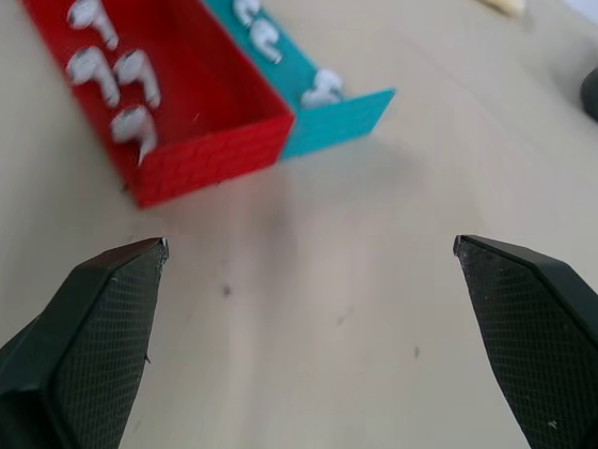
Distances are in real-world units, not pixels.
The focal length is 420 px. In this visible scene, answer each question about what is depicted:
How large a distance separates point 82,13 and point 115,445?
250 mm

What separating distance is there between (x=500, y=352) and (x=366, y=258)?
153mm

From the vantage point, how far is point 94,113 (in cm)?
23.0

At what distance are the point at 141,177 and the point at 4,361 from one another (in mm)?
145

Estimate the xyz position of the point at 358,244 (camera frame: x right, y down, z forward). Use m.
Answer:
(0.034, 0.011, 0.241)

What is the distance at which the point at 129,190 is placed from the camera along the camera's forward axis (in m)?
0.21

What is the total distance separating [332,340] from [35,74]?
220mm

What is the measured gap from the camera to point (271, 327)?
0.652 ft

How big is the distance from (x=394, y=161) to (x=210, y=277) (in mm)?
156

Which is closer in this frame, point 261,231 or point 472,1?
point 261,231

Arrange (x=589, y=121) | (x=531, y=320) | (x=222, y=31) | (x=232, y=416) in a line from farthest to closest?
(x=589, y=121) > (x=222, y=31) > (x=232, y=416) > (x=531, y=320)

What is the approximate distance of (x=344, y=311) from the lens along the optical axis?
213 mm

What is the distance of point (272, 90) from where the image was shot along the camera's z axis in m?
0.23

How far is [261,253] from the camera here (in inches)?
8.61

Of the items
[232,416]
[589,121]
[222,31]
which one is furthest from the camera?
[589,121]

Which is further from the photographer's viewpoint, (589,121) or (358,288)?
(589,121)

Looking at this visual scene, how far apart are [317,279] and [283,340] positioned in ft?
0.13

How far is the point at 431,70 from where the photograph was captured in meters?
0.38

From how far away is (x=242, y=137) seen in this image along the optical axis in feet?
0.69

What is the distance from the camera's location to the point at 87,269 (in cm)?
7.4

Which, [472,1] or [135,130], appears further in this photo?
[472,1]

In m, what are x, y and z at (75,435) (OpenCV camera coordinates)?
(-0.033, 0.031, 0.061)

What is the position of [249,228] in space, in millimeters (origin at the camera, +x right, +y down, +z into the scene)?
(-27, 2, 225)
